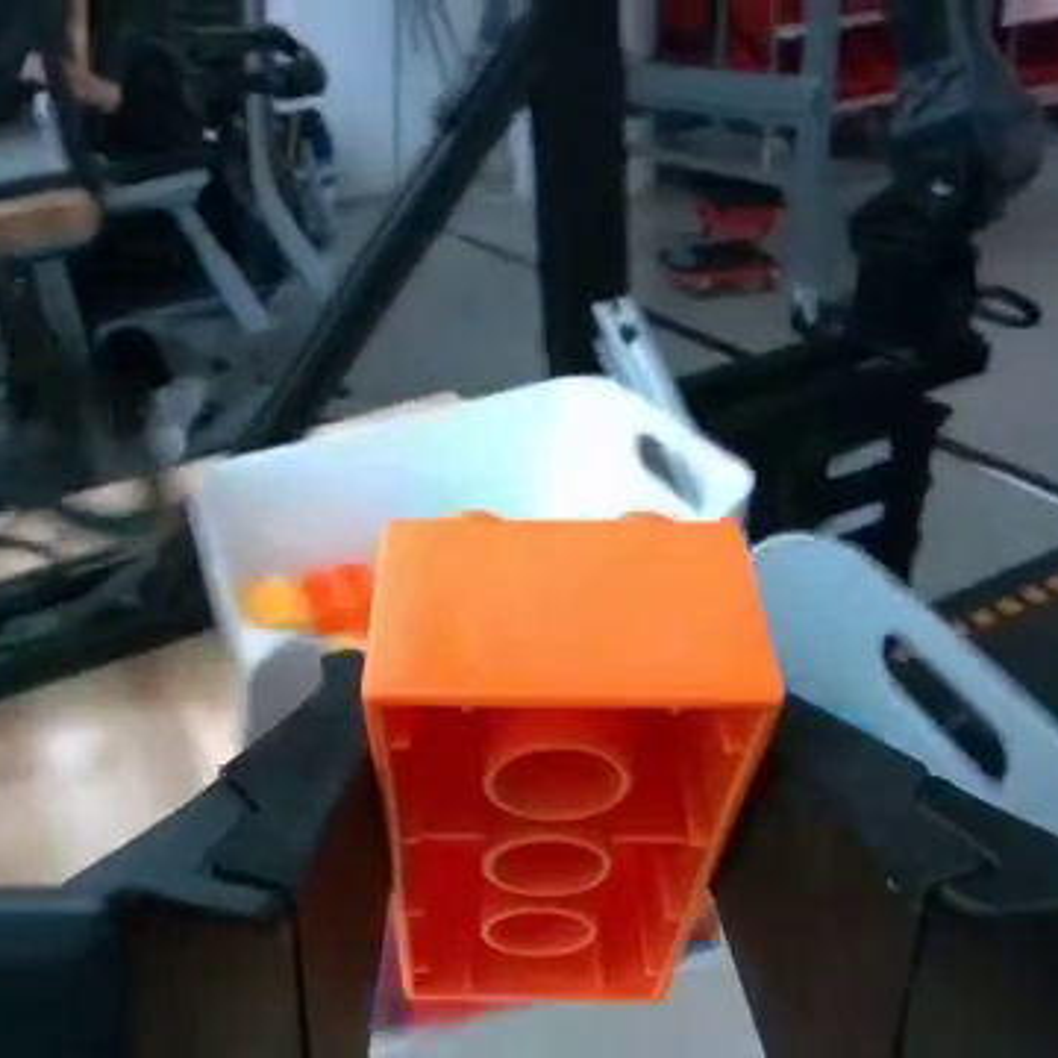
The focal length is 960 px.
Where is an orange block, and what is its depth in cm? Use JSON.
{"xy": [571, 733], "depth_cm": 8.0}
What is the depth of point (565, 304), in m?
0.444
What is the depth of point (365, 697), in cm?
7.5
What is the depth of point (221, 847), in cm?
6.3
